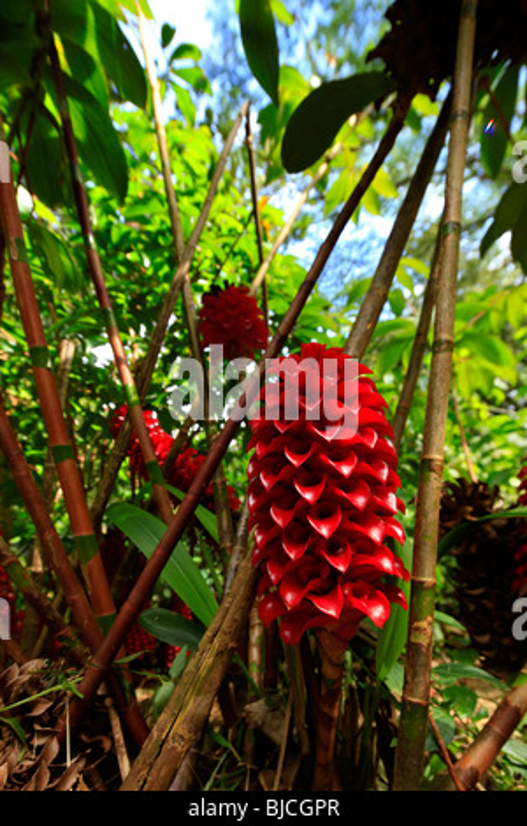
Input: Of the red ginger flower at (325, 503) and the green leaf at (97, 139), which one is farther from the camera?
Output: green leaf
Input: For a 5.5 centimeters opening, is the red ginger flower at (325, 503) narrow enough? True or false?
Output: false
Input: real length of the red ginger flower at (325, 503)? In cm, please. Leave out the unit.
Output: 19.9
